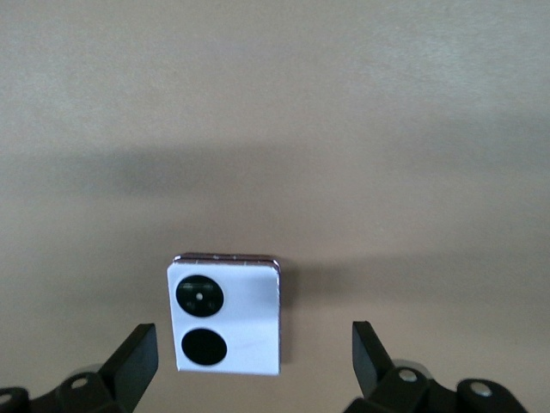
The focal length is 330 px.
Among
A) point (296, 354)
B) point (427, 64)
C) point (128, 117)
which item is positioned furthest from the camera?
point (296, 354)

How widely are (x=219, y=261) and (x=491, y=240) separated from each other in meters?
0.171

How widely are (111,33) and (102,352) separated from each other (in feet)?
0.732

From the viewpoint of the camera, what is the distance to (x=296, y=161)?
202 mm

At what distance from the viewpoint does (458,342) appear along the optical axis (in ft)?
0.740

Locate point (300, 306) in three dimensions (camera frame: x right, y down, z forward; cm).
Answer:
(1.6, 6.8, 22.8)

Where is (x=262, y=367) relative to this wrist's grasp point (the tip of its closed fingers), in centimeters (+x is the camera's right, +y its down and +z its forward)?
(0.1, 4.8, 6.0)

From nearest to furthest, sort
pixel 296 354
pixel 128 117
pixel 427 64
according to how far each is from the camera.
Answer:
pixel 427 64
pixel 128 117
pixel 296 354

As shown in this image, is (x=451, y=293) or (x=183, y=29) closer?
(x=183, y=29)

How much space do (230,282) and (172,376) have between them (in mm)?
106

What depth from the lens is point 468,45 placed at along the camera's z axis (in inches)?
7.02

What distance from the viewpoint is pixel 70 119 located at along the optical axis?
0.207 m

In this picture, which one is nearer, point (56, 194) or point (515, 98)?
point (515, 98)

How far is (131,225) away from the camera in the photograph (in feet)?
0.728

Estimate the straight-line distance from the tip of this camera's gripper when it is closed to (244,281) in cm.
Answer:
4.8

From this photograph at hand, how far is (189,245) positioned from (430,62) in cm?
18.3

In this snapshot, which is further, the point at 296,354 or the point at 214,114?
the point at 296,354

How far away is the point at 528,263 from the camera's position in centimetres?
20.7

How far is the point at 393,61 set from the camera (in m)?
0.183

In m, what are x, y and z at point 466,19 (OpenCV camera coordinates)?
(0.101, -0.100, 0.175)

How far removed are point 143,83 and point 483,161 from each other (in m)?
0.206

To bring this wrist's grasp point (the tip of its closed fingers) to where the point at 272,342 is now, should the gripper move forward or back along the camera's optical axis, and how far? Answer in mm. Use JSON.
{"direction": "forward", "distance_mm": 53}

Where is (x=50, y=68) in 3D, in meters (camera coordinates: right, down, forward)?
(-0.138, -0.085, 0.200)

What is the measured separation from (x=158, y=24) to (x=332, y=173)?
13.2cm

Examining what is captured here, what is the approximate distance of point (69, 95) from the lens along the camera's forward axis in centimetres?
20.3

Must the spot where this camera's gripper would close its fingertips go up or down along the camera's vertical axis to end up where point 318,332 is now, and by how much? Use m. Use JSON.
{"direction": "down", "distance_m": 0.028}

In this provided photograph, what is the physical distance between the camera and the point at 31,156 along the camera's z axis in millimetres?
215
